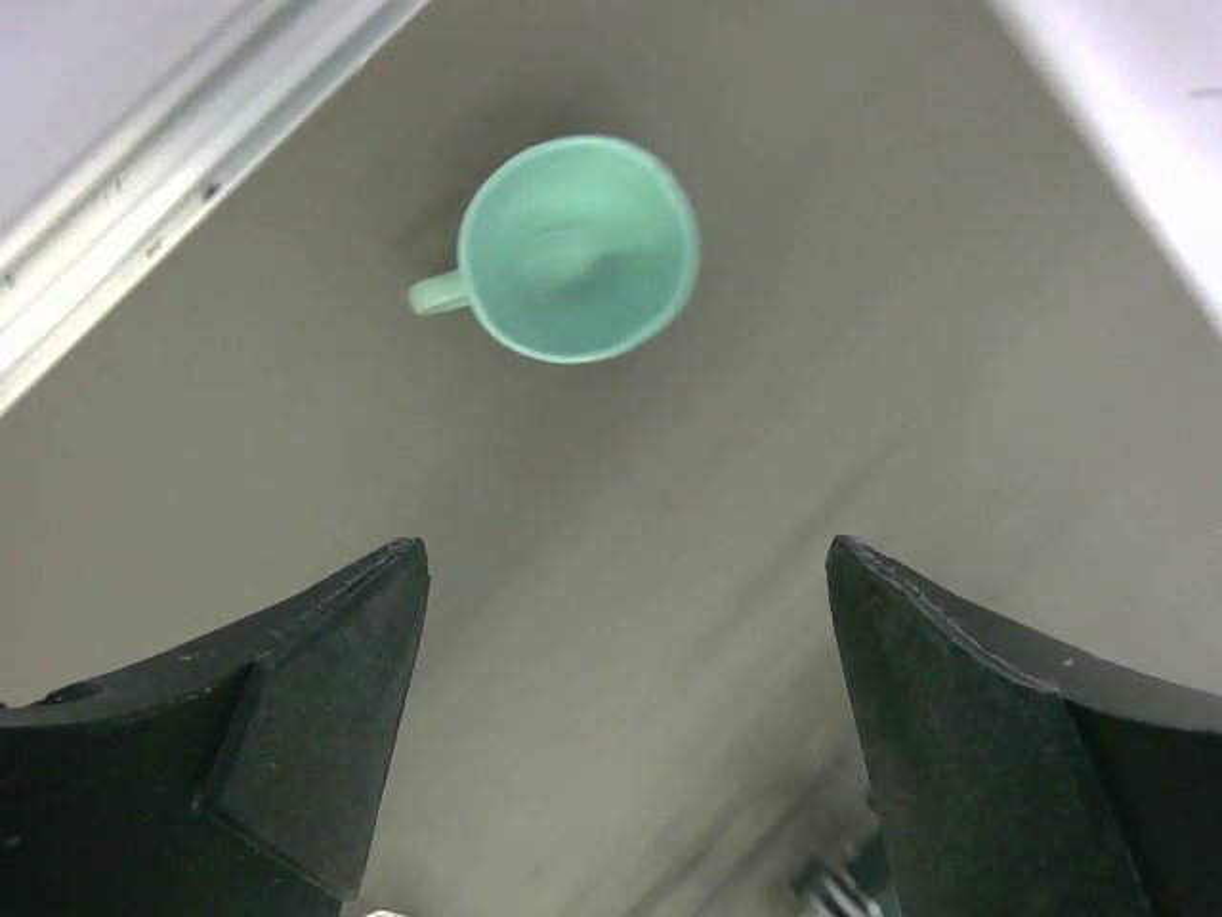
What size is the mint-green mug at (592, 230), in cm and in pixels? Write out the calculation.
Actual size ≈ 9.2 cm
Edge pixels: (512, 346), (647, 154)
Size in the image = √((647 - 512)² + (346 - 154)²) = 235 px
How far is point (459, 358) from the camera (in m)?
0.342
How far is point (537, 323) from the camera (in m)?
0.322
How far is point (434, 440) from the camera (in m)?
0.344
